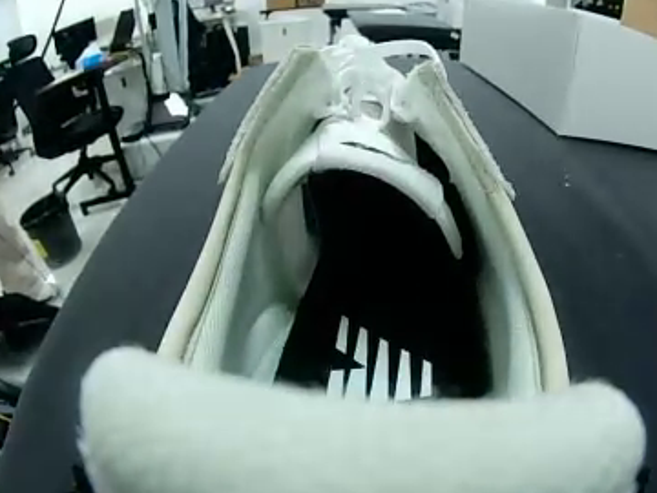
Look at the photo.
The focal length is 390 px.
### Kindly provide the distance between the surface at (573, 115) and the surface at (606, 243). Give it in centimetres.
around 20.6 centimetres

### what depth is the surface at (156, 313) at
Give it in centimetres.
around 18.2 centimetres

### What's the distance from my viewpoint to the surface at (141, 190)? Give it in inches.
around 11.6 inches

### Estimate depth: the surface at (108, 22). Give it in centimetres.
around 319.7 centimetres

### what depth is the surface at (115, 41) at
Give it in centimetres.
around 163.2 centimetres

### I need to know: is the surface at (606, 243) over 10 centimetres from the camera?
yes

